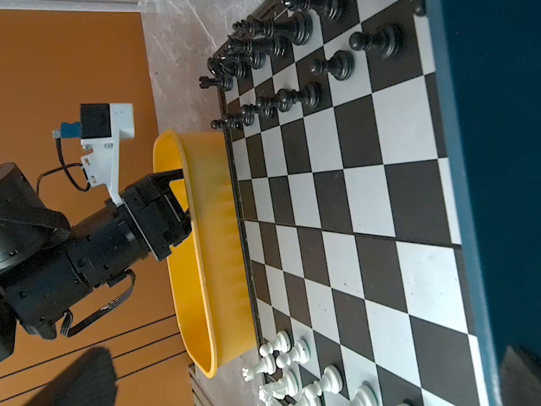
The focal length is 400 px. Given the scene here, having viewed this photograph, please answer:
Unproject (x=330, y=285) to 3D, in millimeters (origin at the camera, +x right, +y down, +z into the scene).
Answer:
(41, 50, 274)

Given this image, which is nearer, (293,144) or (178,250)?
(293,144)

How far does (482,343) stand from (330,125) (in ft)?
0.493

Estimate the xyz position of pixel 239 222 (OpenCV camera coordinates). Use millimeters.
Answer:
(-29, 16, 408)

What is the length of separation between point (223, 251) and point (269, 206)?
92 millimetres

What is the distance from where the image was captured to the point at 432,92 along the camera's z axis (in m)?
0.165

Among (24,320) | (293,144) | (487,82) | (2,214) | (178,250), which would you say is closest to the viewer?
(487,82)

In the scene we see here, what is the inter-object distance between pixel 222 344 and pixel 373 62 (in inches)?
11.95

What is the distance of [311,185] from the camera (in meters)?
0.271

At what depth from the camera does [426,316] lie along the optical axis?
0.198 m

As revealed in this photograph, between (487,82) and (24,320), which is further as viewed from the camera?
(24,320)

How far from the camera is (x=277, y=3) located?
26.7 cm

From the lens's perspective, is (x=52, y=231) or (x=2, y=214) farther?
(x=52, y=231)

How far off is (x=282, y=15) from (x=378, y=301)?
18.5 centimetres

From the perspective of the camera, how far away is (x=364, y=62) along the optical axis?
200 mm

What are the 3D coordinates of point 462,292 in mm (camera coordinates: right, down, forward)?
(85, 36, 174)

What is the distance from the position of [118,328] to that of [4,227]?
1.807ft

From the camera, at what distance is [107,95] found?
80.7 centimetres

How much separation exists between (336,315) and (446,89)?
0.195 meters

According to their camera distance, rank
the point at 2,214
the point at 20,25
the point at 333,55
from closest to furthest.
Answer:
the point at 333,55 < the point at 2,214 < the point at 20,25

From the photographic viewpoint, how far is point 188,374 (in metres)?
0.879

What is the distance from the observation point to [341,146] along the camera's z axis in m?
0.233

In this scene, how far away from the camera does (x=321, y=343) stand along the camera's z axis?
0.301m
